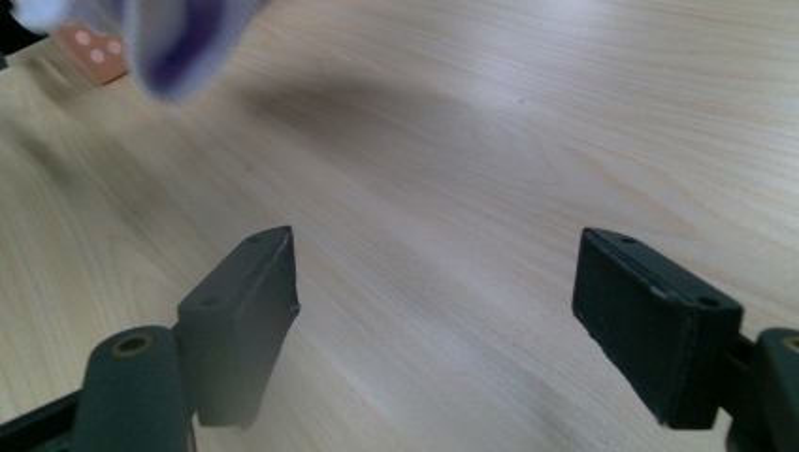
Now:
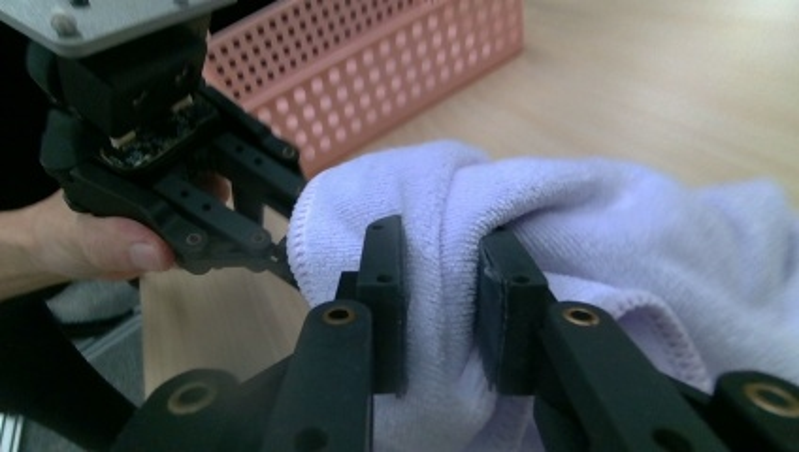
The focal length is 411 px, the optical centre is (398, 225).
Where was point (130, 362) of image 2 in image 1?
out of view
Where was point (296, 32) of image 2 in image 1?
out of view
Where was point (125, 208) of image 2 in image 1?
out of view
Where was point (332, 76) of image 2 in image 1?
out of view
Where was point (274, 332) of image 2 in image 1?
[103, 175]
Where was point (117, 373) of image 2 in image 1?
out of view
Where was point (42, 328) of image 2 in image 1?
out of view
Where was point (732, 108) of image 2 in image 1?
out of view
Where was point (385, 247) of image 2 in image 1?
on the gripper
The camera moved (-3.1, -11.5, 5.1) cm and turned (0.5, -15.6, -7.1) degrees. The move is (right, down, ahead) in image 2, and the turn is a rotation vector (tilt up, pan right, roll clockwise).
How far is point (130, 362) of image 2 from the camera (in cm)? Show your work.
Match in image 1: out of view, so can't triangulate
Estimated depth ≈ 118.0 cm
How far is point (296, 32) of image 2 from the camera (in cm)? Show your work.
Match in image 1: out of view, so can't triangulate
Estimated depth ≈ 46.8 cm
